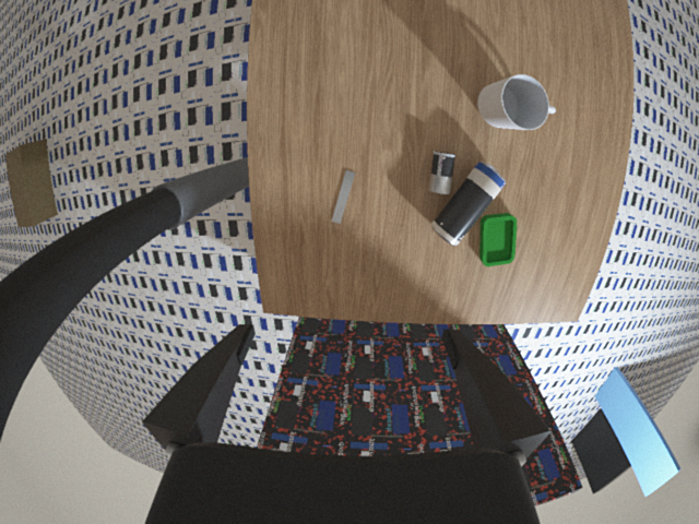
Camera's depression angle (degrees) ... 64
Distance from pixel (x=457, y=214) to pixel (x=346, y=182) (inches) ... 6.9
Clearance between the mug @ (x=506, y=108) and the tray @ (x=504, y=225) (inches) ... 5.7
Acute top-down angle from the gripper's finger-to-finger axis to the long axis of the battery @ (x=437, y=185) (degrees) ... 88
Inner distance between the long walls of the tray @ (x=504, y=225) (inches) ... 2.0
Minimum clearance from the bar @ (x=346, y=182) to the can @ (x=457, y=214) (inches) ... 5.4
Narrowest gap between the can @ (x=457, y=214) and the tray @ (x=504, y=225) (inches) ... 0.9
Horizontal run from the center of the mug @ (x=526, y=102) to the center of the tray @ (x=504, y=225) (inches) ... 9.0
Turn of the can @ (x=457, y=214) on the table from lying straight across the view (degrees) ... 57
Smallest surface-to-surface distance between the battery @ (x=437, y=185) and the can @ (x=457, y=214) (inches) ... 0.3
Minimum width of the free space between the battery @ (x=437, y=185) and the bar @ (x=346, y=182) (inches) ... 4.5
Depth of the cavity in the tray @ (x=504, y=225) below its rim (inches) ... 0.4
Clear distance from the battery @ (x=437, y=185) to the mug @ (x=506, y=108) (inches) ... 3.1
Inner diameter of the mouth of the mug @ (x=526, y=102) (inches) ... 2.9
